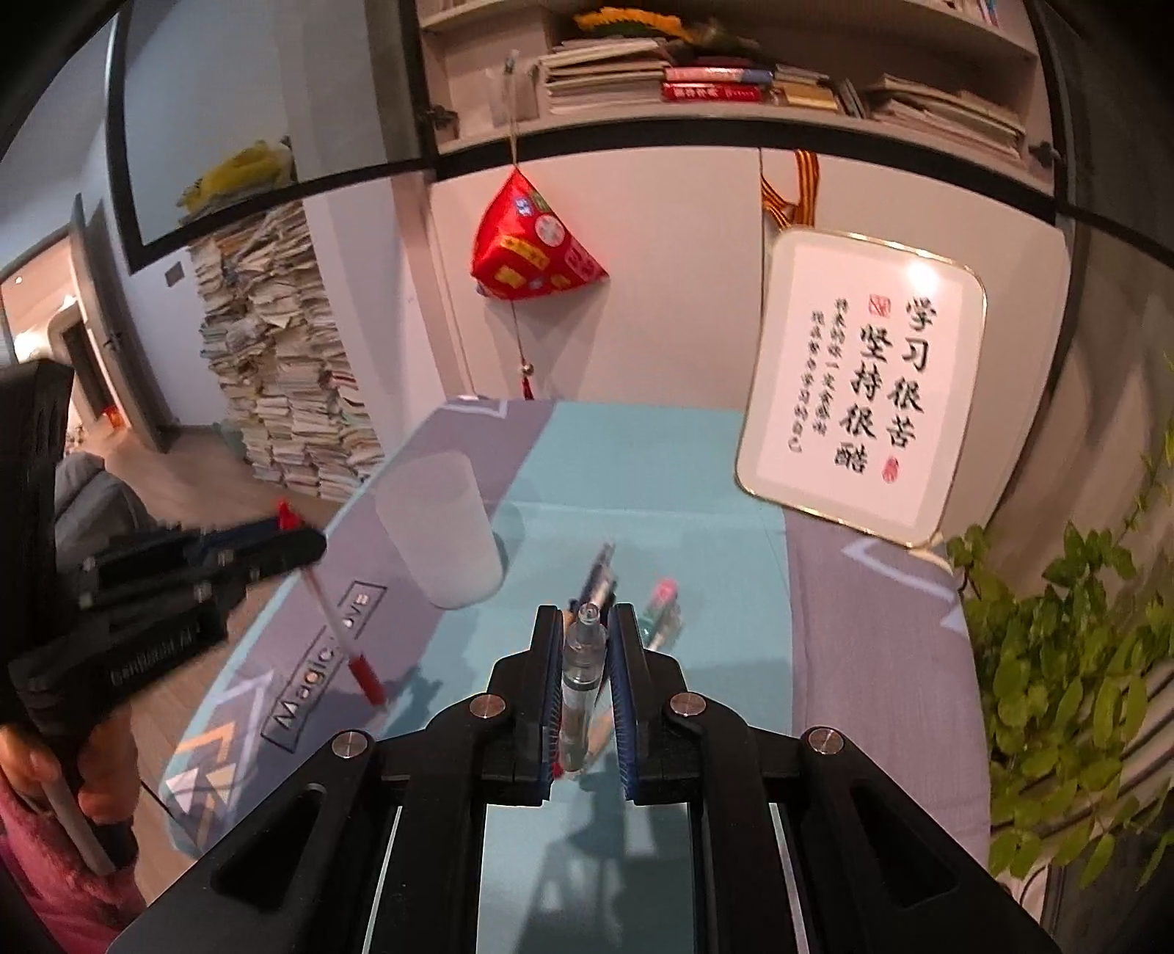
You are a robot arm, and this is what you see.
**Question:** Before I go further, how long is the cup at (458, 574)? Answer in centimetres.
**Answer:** It measures roughly 11.5 cm.

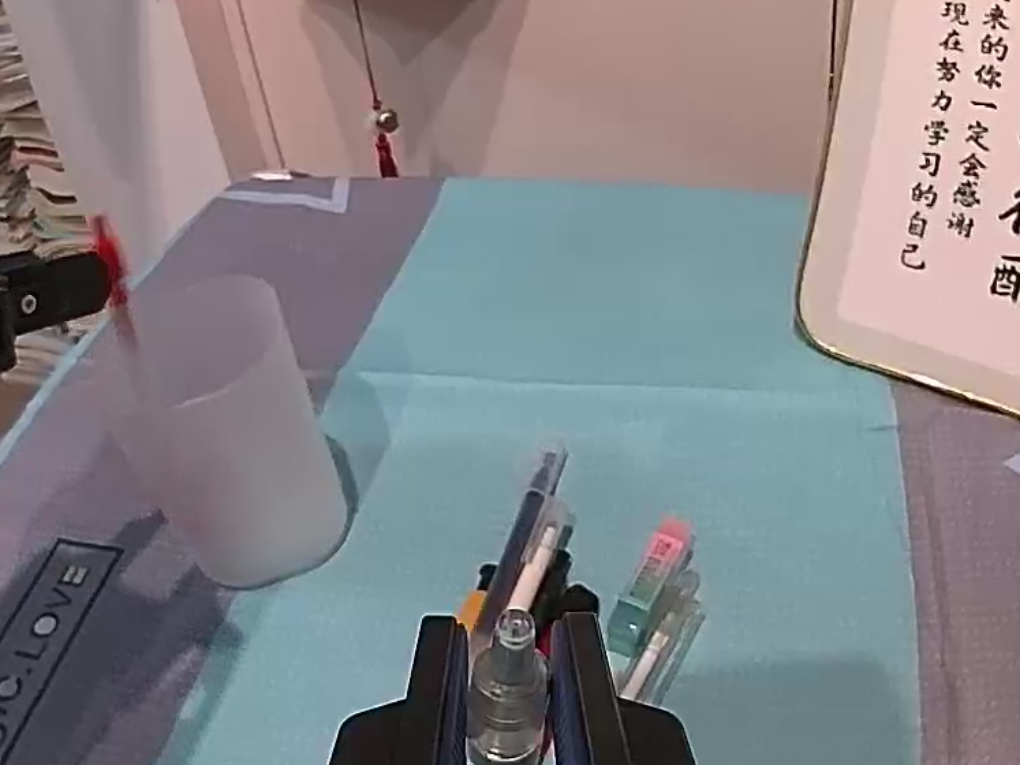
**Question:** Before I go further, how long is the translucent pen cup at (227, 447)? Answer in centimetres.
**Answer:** It measures roughly 11.6 cm.

